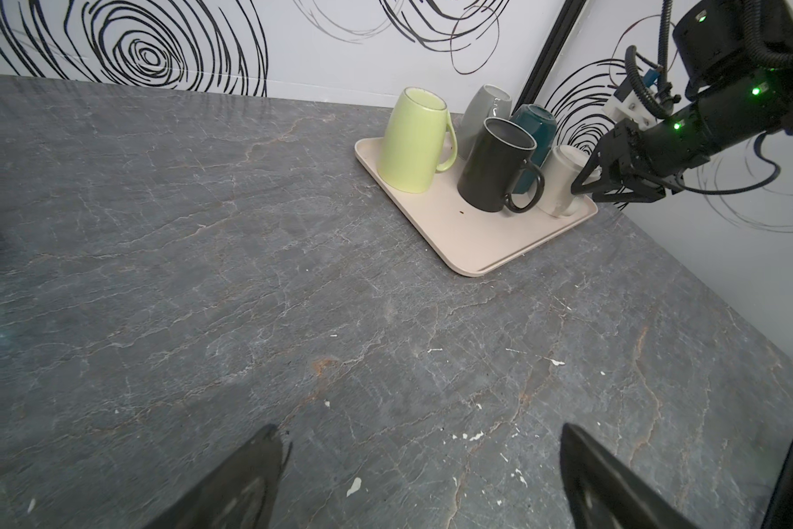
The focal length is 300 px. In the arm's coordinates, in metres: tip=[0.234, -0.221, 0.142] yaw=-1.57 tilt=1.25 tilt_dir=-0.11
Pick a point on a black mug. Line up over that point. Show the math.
Black mug: pixel (503, 149)
Spot straight below the gripper: (354, 502)
Offset right in the image ≈ 0.122 m
Offset up in the image ≈ 0.339 m
Image right, in the arm's axes = (cos(yaw), sin(yaw)) = (cos(-1.57), sin(-1.57)) = (0.001, -1.000)
Image up, in the arm's axes = (-sin(yaw), cos(yaw)) = (1.000, 0.001)
Move = offset right × image right + offset up × image up = 0.122 × (0.001, -1.000) + 0.339 × (1.000, 0.001) = (0.339, -0.122) m
Target = tip + move = (0.234, -0.221) + (0.339, -0.122) = (0.573, -0.343) m
Length of the move = √(0.339² + (-0.122)²) = 0.360 m
Already lined up (within 0.02 m)? 0.360 ≥ 0.02, so no
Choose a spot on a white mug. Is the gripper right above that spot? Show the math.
White mug: pixel (565, 162)
Spot straight below the gripper: (354, 502)
Offset right in the image ≈ 0.236 m
Offset up in the image ≈ 0.380 m
Image right, in the arm's axes = (cos(yaw), sin(yaw)) = (cos(-1.57), sin(-1.57)) = (0.001, -1.000)
Image up, in the arm's axes = (-sin(yaw), cos(yaw)) = (1.000, 0.001)
Move = offset right × image right + offset up × image up = 0.236 × (0.001, -1.000) + 0.380 × (1.000, 0.001) = (0.380, -0.236) m
Target = tip + move = (0.234, -0.221) + (0.380, -0.236) = (0.614, -0.457) m
Length of the move = √(0.380² + (-0.236)²) = 0.447 m
Lined up (within 0.02 m)? 0.447 ≥ 0.02, so no
